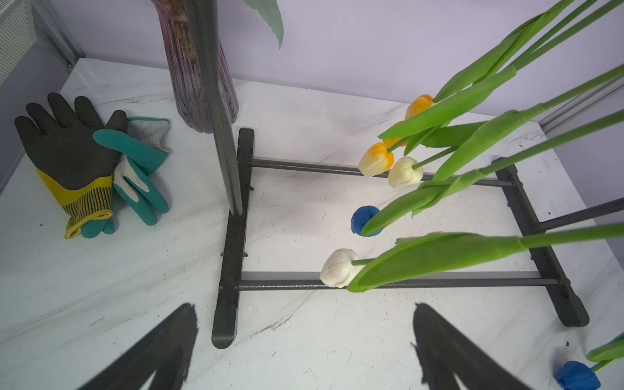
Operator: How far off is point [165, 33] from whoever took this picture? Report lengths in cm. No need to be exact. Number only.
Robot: 27
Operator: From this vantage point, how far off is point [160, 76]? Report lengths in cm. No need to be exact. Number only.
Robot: 43
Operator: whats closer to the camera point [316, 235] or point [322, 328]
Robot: point [322, 328]
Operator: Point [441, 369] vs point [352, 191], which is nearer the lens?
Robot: point [441, 369]
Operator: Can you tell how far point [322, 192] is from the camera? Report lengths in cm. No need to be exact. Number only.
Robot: 40
